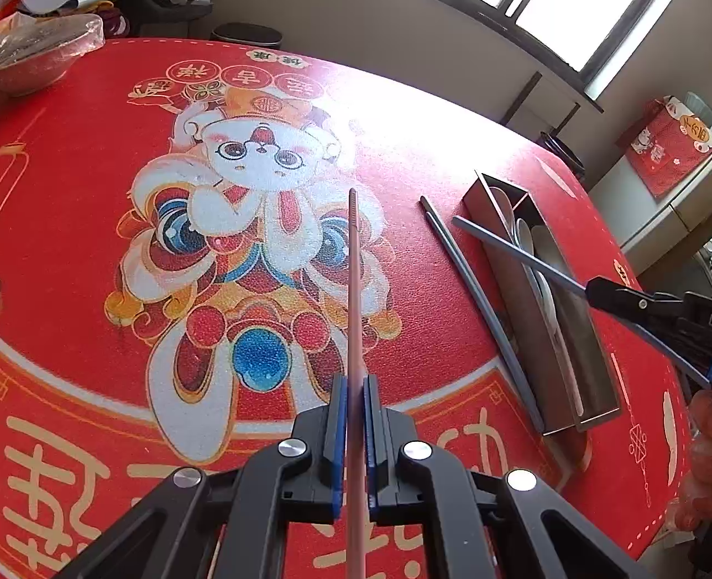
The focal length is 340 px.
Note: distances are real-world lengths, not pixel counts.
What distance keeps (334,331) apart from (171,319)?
102 millimetres

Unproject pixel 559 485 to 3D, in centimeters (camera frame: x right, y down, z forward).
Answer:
(16.9, 16.1, 21.0)

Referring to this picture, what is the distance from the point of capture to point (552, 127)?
141.4 centimetres

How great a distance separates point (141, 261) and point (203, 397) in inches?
3.87

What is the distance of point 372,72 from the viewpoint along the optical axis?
1.13m

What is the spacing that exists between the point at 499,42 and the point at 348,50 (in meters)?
0.63

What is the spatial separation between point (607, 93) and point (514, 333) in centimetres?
185.9

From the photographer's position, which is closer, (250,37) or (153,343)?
(153,343)

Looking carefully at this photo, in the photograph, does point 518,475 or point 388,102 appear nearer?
point 518,475

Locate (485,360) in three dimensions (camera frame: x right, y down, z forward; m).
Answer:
(0.102, 0.056, 0.252)

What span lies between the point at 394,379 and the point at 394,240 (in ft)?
0.40

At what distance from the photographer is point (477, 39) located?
1022 mm

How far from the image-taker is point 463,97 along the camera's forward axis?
1.26 metres

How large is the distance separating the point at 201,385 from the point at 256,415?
0.03m

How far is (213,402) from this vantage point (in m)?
0.16

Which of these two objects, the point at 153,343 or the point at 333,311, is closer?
the point at 153,343

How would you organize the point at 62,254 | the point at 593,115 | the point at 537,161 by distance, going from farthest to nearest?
the point at 593,115 > the point at 537,161 > the point at 62,254

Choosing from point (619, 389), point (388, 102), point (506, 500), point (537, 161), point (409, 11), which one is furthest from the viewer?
point (409, 11)

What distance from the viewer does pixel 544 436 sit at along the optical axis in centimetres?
23.2

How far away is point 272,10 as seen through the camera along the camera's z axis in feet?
2.78

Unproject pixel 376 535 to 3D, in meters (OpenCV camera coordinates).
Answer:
(0.012, 0.136, 0.153)

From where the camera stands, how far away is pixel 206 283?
0.653 ft

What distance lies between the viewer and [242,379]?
17.7 cm
